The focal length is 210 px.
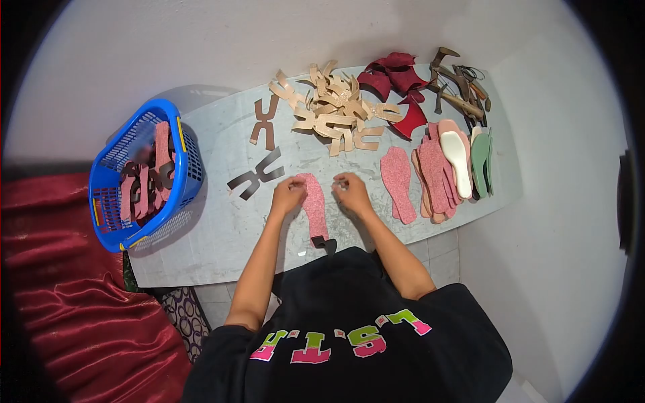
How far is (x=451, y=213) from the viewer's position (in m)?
0.609

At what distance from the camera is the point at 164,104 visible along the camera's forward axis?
463 millimetres

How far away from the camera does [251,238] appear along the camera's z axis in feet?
2.201

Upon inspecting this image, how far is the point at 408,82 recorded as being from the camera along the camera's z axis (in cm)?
57.9

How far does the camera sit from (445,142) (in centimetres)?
56.2

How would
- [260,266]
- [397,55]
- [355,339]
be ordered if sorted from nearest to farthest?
[355,339] → [260,266] → [397,55]

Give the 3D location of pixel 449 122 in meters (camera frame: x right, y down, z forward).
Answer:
(0.451, -0.271, 0.560)

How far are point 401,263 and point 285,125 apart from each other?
0.542m

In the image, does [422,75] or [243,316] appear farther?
[422,75]

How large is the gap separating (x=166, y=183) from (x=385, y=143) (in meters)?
0.703

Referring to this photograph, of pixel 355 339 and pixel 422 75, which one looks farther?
pixel 422 75

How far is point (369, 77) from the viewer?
606 millimetres

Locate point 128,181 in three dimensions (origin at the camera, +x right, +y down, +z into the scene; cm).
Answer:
(-70.5, -7.8, 53.3)

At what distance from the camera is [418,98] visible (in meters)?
0.616

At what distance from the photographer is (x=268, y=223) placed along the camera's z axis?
49.3 centimetres

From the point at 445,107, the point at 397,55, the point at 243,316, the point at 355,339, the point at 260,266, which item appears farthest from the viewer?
the point at 445,107

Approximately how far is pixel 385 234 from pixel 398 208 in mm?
218

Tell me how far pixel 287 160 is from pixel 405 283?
0.504 metres

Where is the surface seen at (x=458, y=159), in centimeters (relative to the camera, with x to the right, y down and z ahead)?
(46.7, -14.2, 55.7)

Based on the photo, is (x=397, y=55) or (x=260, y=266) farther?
(x=397, y=55)

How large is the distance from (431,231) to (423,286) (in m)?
0.343

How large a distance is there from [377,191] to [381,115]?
0.261 meters

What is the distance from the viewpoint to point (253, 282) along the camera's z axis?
40.7 centimetres
